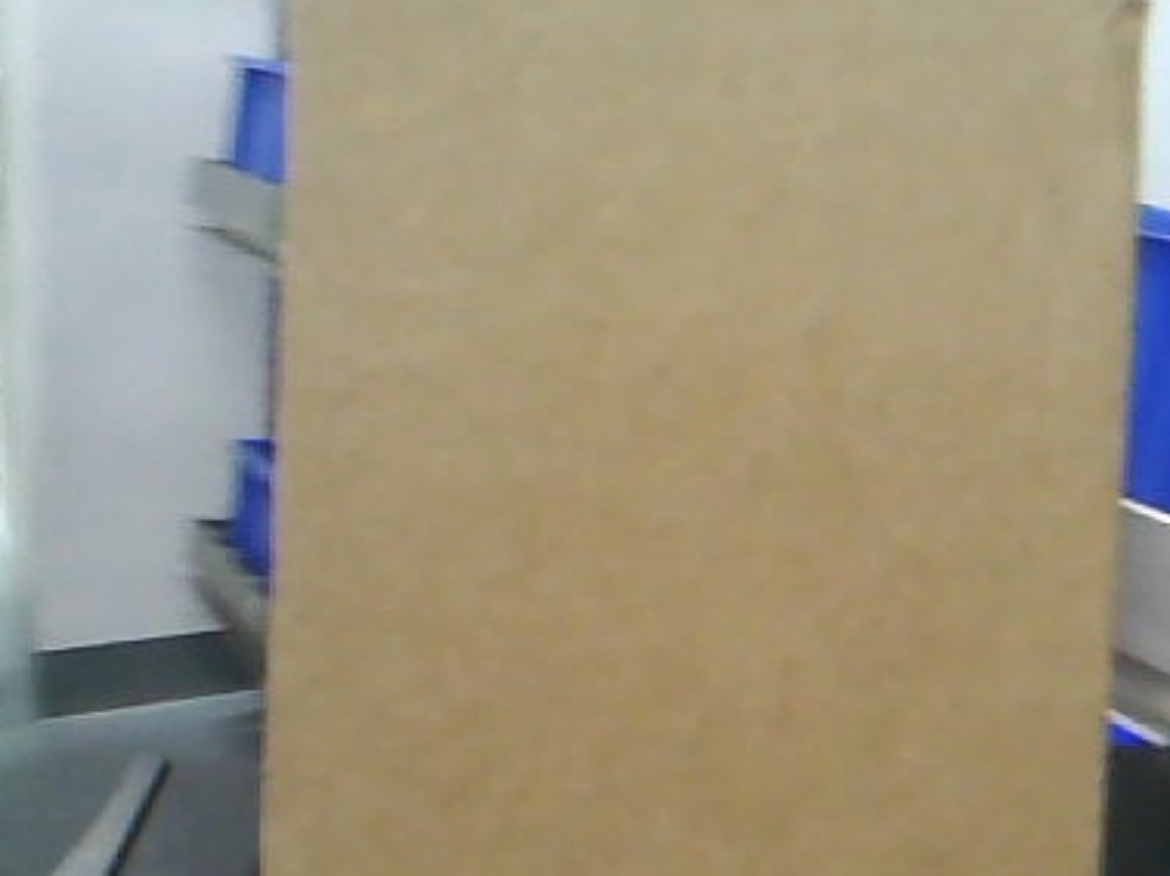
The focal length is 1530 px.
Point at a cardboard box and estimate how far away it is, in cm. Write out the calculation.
Location: (694, 490)
Endpoints: (283, 472), (1118, 498)
Apparent size = √((1118 − 283)² + (498 − 472)²) = 835 px
True size ≈ 4.7 cm
Depth = focal length × true size ÷ apparent size = 1530 × 4.7 ÷ 835 = 8.6 cm
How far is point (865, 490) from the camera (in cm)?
9.5
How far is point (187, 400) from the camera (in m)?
2.37
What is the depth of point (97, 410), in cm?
233.1
